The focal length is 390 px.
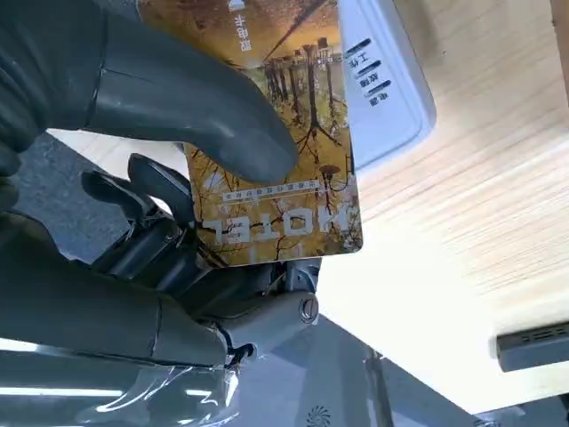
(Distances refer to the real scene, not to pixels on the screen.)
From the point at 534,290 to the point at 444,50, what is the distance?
245 mm

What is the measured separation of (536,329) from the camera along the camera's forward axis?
36.5cm

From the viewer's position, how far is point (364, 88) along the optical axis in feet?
0.538

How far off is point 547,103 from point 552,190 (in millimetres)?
69

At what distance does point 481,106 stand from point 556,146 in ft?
0.190

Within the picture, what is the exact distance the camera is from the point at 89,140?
189 millimetres

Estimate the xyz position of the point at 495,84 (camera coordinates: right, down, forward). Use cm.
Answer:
(10.1, -6.2, 18.3)

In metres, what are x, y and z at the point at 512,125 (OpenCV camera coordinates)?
(0.120, -0.046, 0.201)

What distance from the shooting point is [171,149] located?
196 millimetres

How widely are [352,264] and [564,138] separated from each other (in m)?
0.150

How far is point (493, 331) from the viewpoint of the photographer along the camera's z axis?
367mm

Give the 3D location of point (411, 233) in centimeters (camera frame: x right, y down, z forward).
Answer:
(8.6, 1.4, 26.0)

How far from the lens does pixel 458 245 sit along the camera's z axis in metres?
0.272

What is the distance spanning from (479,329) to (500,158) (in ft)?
0.697

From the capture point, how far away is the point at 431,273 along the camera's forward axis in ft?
0.969

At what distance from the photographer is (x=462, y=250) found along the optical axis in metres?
0.276

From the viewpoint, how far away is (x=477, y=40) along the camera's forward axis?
6.64 inches

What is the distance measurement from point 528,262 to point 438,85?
0.603 feet

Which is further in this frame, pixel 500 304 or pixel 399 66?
pixel 500 304

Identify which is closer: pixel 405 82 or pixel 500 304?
pixel 405 82

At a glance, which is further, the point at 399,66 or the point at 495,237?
the point at 495,237
